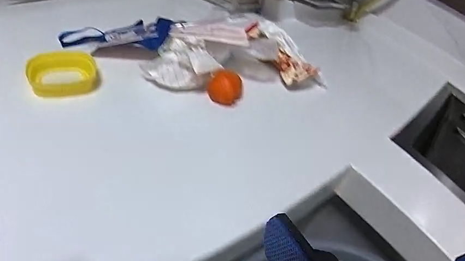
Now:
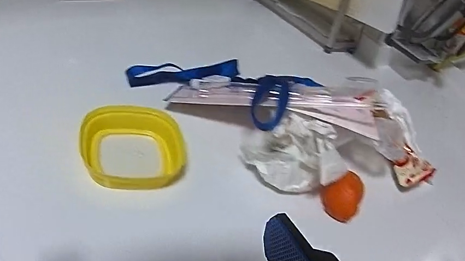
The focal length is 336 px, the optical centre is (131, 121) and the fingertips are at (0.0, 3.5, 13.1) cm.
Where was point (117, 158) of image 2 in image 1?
[51, 78]
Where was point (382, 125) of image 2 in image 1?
[259, 42]
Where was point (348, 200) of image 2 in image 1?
[227, 88]
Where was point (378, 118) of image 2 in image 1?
[257, 39]
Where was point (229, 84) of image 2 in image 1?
[133, 33]
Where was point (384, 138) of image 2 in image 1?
[256, 47]
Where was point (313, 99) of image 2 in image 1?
[195, 28]
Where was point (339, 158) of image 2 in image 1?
[213, 59]
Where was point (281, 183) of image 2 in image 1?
[169, 81]
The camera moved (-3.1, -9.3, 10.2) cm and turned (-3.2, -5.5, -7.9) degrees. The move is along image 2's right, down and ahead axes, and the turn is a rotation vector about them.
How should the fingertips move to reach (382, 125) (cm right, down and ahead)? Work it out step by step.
Same point in image 1: (259, 42)
Lens distortion: too large to triangulate
Depth ~ 24.3 cm
Right of the camera ~ 23.0 cm
Down from the camera ~ 0.4 cm
From the fingertips = (right, down, depth) - fingertips = (23.0, 0.4, 24.3) - (0.0, 3.5, 13.1) = (23.0, -3.1, 11.2) cm
Would the fingertips close on that exact spot? no
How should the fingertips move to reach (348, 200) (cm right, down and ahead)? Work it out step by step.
Same point in image 1: (227, 88)
Lens distortion: too large to triangulate
Depth ~ 20.1 cm
Right of the camera ~ 15.7 cm
Down from the camera ~ 5.7 cm
From the fingertips = (right, down, depth) - fingertips = (15.7, 5.7, 20.1) - (0.0, 3.5, 13.1) = (15.7, 2.2, 7.0) cm
Would the fingertips close on that exact spot? no
